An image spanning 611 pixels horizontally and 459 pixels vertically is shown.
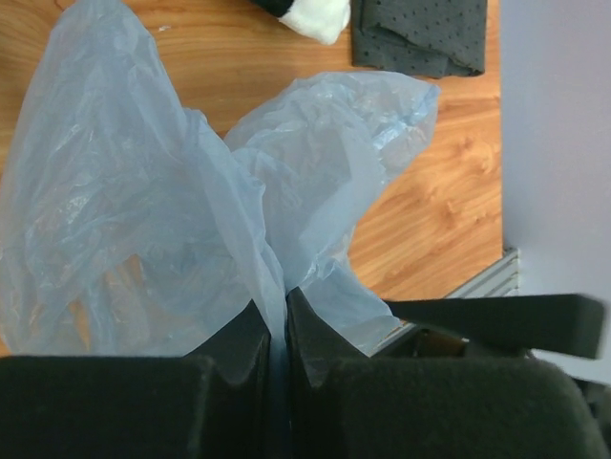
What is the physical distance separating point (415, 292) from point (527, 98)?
1.208 ft

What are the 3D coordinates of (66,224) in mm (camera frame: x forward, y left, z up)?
(179, 108, 2)

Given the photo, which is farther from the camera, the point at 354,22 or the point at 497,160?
the point at 497,160

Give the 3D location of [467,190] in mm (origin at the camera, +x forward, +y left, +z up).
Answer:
(608, -232, 56)

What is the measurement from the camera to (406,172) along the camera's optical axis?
0.507m

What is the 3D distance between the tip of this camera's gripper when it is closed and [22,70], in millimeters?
220

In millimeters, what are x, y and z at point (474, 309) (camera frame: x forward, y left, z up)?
(181, -73, -34)

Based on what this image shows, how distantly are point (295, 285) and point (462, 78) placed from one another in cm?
52.2

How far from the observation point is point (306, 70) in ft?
1.267

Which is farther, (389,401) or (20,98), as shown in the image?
(20,98)

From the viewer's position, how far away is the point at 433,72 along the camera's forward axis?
18.36 inches

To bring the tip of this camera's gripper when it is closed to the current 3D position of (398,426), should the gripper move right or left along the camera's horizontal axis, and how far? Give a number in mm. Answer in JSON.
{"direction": "right", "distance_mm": 17}

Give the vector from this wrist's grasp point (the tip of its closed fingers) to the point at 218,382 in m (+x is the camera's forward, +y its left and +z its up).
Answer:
(-0.112, -0.002, 0.006)

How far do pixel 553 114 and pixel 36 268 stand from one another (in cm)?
70.8

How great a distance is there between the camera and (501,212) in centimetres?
74.3

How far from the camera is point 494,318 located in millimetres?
172

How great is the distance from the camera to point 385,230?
492mm

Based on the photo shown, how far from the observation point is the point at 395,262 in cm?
51.2

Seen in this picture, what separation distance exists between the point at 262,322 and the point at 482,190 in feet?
2.009

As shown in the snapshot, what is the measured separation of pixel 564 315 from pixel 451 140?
17.82 inches

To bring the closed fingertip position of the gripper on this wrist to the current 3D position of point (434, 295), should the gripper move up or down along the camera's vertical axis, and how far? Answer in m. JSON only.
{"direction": "down", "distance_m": 0.072}

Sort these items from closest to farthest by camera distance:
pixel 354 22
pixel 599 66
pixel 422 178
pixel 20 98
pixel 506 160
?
pixel 20 98
pixel 354 22
pixel 422 178
pixel 599 66
pixel 506 160

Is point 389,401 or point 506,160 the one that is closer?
point 389,401

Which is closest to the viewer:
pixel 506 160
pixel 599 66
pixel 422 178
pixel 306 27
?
pixel 306 27

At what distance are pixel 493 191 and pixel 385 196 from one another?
0.270m

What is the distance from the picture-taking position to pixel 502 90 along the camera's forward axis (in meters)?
0.681

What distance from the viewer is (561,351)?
146 mm
